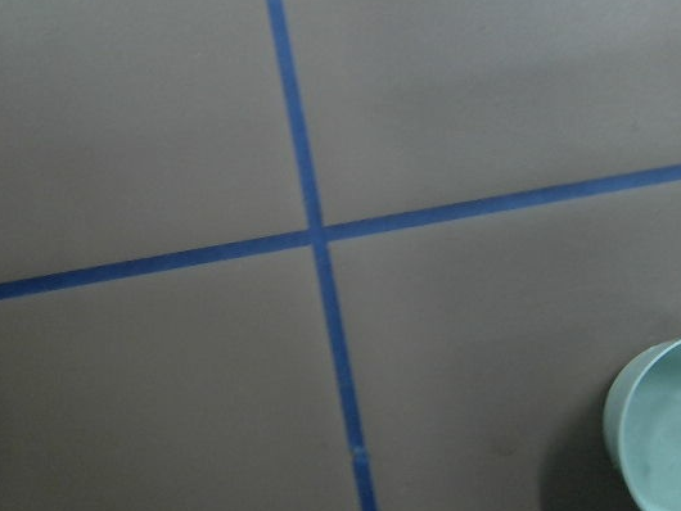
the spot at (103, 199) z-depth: 35.9 centimetres
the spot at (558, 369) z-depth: 36.0 centimetres
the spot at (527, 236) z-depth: 36.4 centimetres
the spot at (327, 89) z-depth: 36.5 centimetres
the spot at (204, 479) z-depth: 35.3 centimetres
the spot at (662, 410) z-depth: 35.4 centimetres
